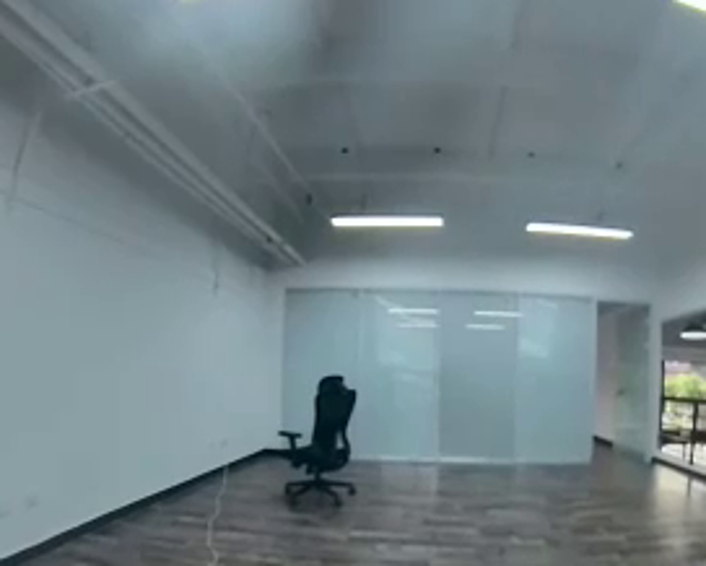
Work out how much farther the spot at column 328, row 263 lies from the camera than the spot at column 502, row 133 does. The front-to-back separation from the spot at column 502, row 133 back to the spot at column 328, row 263 is 1.47 m.
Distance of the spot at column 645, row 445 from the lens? In this image, the depth of the spot at column 645, row 445 is roughly 3.88 m.
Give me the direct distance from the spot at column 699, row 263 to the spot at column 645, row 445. In the real scene, the spot at column 699, row 263 and the spot at column 645, row 445 are separated by 2.45 m, point to point.
